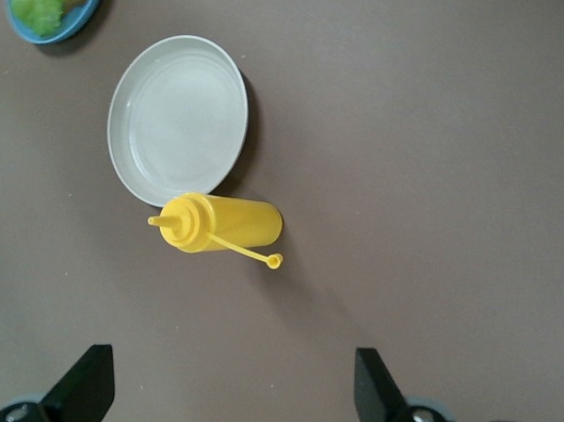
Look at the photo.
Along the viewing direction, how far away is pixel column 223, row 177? 43.4 centimetres
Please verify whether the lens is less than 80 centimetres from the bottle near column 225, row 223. Yes
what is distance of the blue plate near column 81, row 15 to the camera 53.1 centimetres
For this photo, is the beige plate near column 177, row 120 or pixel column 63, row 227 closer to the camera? The beige plate near column 177, row 120
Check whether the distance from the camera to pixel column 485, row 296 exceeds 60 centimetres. No
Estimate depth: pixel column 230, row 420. 45.0 centimetres
